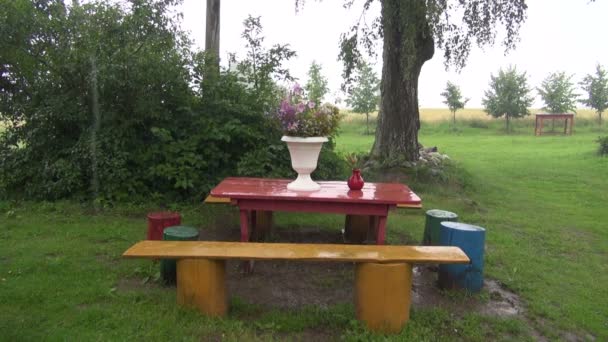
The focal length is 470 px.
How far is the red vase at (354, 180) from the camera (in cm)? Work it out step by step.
Edge pixels: (355, 168), (355, 190)
True size ≈ 20.4 cm
Apparent size = 190 − 168 = 22 px
Distance = focal length × true size ÷ apparent size = 470 × 20.4 ÷ 22 = 435.8 cm
